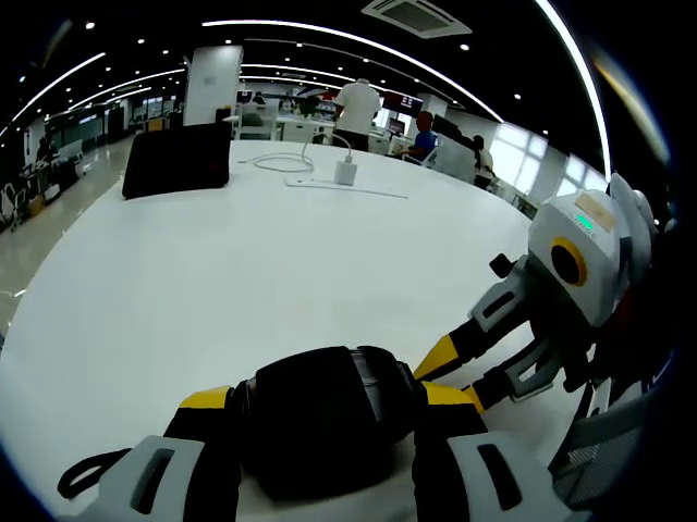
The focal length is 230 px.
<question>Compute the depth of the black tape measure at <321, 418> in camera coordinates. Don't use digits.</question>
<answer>six centimetres</answer>
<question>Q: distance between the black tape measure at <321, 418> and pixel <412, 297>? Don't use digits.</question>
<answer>twenty centimetres</answer>
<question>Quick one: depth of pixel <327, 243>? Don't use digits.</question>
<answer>twenty-nine centimetres</answer>
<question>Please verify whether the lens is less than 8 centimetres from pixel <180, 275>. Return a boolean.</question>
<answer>false</answer>
